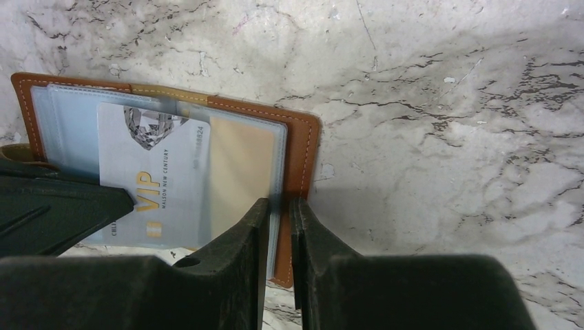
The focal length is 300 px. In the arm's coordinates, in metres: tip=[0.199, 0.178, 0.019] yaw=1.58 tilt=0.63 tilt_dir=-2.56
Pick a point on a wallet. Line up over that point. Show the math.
Wallet: at (301, 124)
Going straight down, the gripper lands at: (283, 200)
Offset right in the picture ≈ 0.008 m
Offset up in the picture ≈ 0.039 m
Picture right, in the arm's axes = (cos(yaw), sin(yaw)) = (cos(1.58), sin(1.58)) = (-0.009, 1.000)
Picture up, in the arm's axes = (-sin(yaw), cos(yaw)) = (-1.000, -0.009)
Move = offset right × picture right + offset up × picture up = 0.008 × (-0.009, 1.000) + 0.039 × (-1.000, -0.009) = (-0.039, 0.008) m
Goal = tip + move = (0.199, 0.178) + (-0.039, 0.008) = (0.160, 0.186) m
Length of the move = √((-0.039)² + 0.008²) = 0.040 m
Already lined up (within 0.02 m)? 0.040 ≥ 0.02, so no
